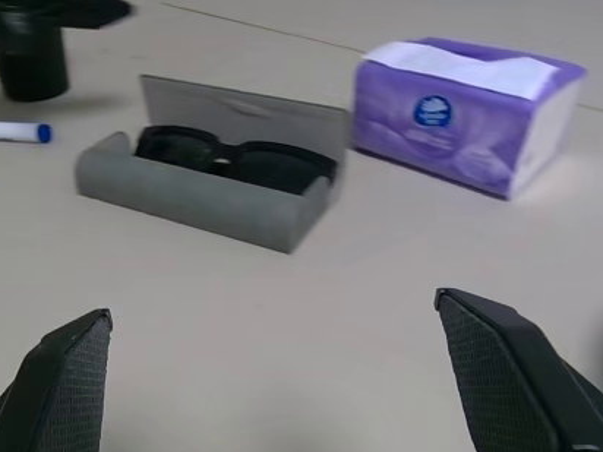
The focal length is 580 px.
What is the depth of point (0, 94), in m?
0.536
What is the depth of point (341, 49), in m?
0.617
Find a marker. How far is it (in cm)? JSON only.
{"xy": [32, 132], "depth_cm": 45.0}
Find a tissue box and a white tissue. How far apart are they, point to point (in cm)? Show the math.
Tissue box: pixel (476, 116), depth ≈ 35.8 cm
White tissue: pixel (521, 76), depth ≈ 35.2 cm
Offset across the image ≈ 3.5 cm
Depth offset = 35.8 - 35.2 = 0.6 cm
Straight-line distance = √(offset across the image² + depth offset²) = √(3.5² + 0.6²) = 3.6 cm
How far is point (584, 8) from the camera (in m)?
0.715
